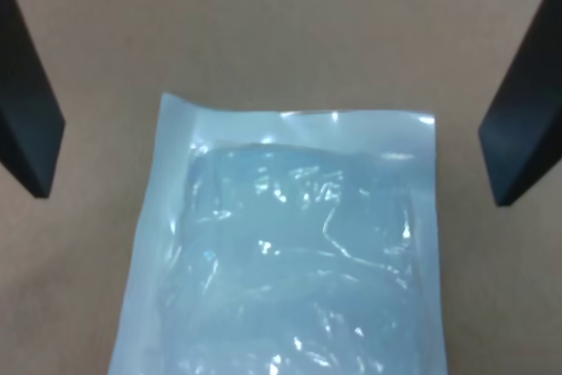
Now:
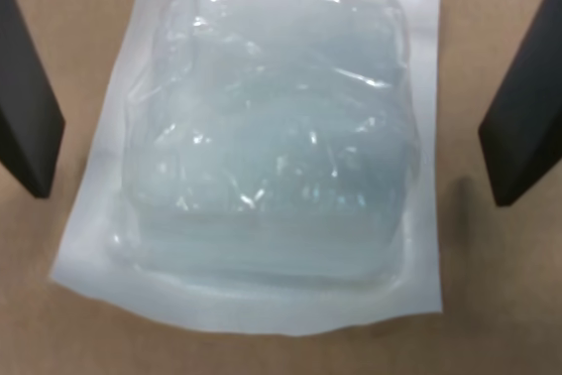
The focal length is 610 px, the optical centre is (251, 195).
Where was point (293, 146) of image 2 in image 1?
[312, 331]
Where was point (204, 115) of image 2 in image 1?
[229, 299]
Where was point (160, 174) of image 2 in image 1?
[191, 358]
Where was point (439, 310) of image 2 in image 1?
out of view
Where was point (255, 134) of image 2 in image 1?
[276, 319]
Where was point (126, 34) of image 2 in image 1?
[149, 183]
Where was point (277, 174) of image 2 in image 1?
[297, 358]
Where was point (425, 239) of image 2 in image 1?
out of view
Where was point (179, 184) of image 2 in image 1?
[209, 368]
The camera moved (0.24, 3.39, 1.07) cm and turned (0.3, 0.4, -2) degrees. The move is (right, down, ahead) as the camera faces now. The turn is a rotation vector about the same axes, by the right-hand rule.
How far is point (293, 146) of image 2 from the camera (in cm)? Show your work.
In image 1: (312, 331)
Lens distortion: small
With the camera's turn undone = (312, 331) rotated by (-0.3, -0.4, 2) degrees = (303, 336)
Parallax in y = 336 − 146 = 190 px
Pixels from centre = 336 − 195 = 141 px
Depth = (focal length × move down − pixels from centre × move ahead) ÷ parallax = (610 × 3.39 − 141 × 1.07) ÷ 190 = (2067.9 − 150.87) ÷ 190 = 1917.03 ÷ 190 = 10.1 cm
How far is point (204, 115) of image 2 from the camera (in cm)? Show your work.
In image 1: (229, 299)
Lens distortion: small
With the camera's turn undone = (229, 299) rotated by (-0.3, -0.4, 2) degrees = (221, 301)
Parallax in y = 301 − 115 = 186 px
Pixels from centre = 301 − 195 = 106 px
Depth = (focal length × move down − pixels from centre × move ahead) ÷ parallax = (610 × 3.39 − 106 × 1.07) ÷ 186 = (2067.9 − 113.42) ÷ 186 = 1954.48 ÷ 186 = 10.5 cm
